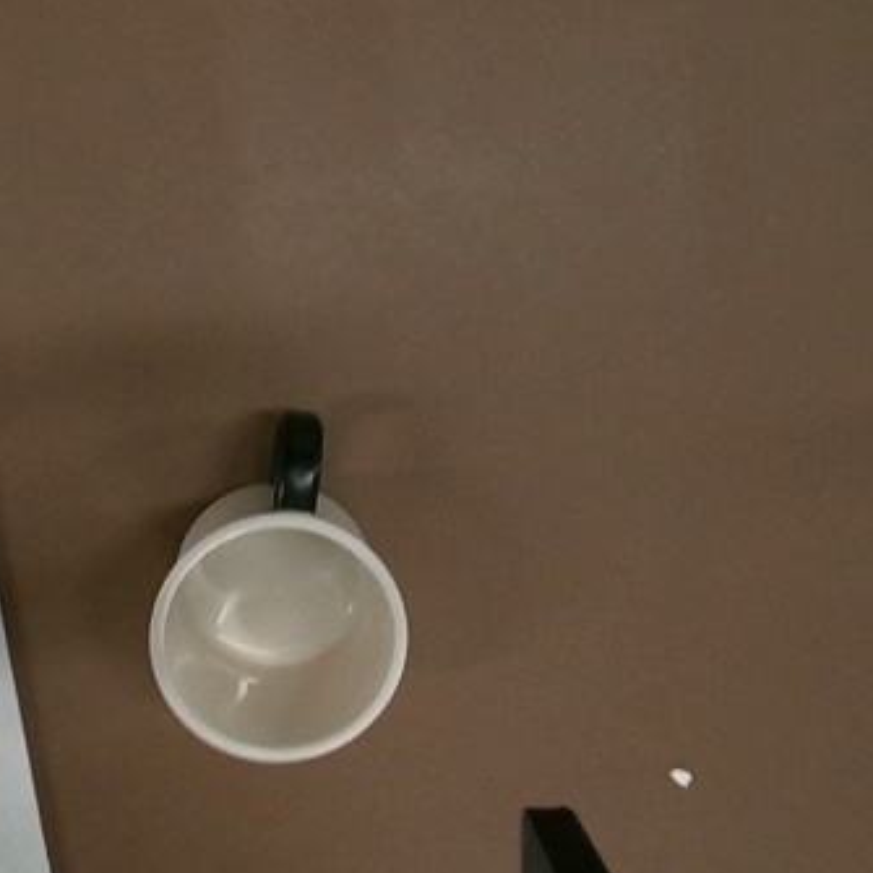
distance from camera to the mug	456mm.
the mug lateral displacement from the jaws	7mm right.
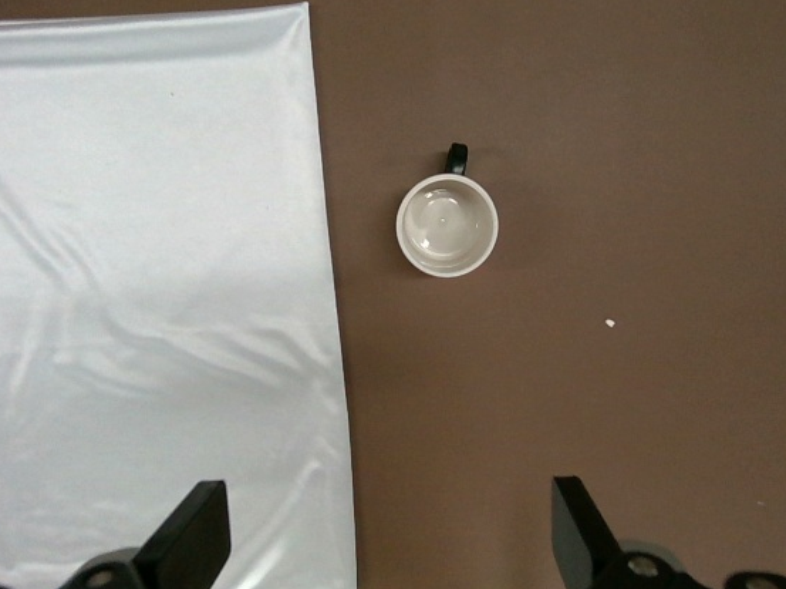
distance from camera to the mug	589mm.
the mug lateral displacement from the jaws	36mm right.
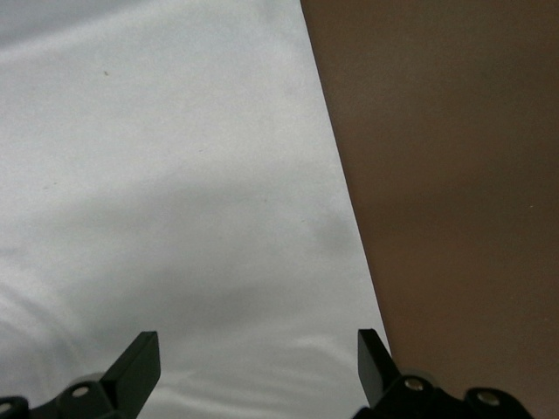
distance from camera to the cloth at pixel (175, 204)	263mm.
the cloth lateral displacement from the jaws	70mm left.
